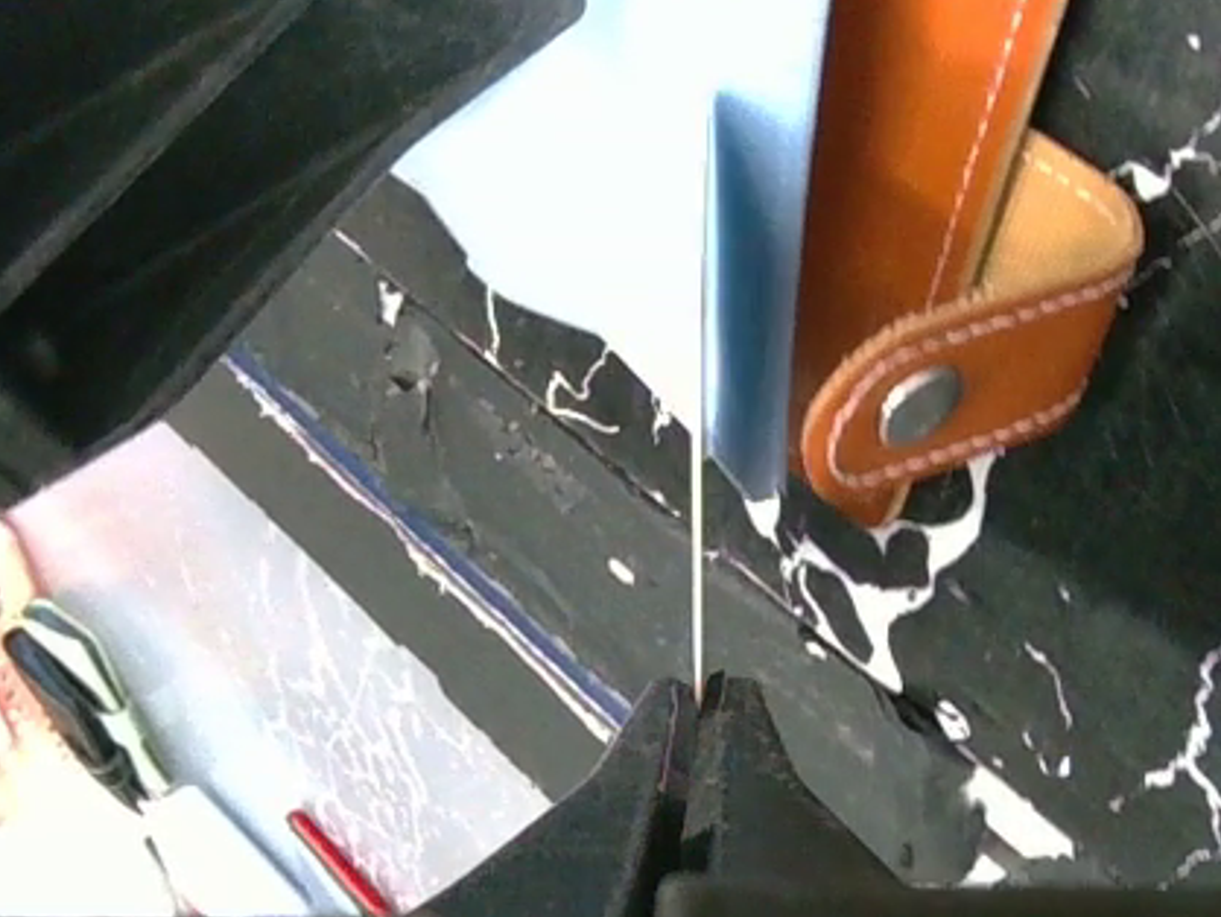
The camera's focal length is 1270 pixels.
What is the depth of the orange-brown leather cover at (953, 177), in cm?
14.4
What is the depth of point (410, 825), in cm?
42.2
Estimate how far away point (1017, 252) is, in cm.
13.9
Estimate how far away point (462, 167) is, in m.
0.187
